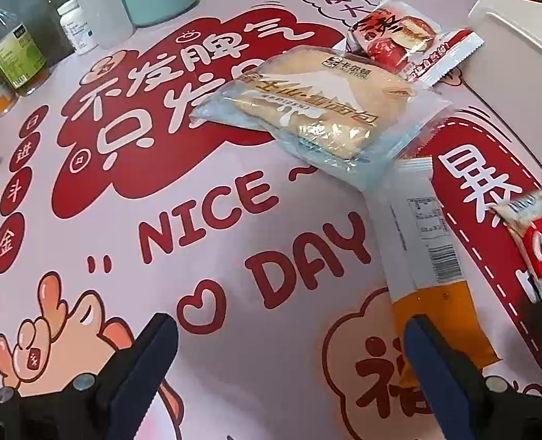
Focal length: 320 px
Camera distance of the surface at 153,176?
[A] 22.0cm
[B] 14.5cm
[A] 22.0cm

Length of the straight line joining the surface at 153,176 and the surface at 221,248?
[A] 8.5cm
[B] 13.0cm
[A] 8.5cm

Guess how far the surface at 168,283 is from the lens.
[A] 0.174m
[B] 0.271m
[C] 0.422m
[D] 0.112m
[A] 0.174m

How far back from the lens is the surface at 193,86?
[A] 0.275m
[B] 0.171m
[A] 0.275m

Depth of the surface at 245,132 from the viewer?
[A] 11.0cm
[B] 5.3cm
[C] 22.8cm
[C] 22.8cm

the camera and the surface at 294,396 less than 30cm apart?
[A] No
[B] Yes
[B] Yes

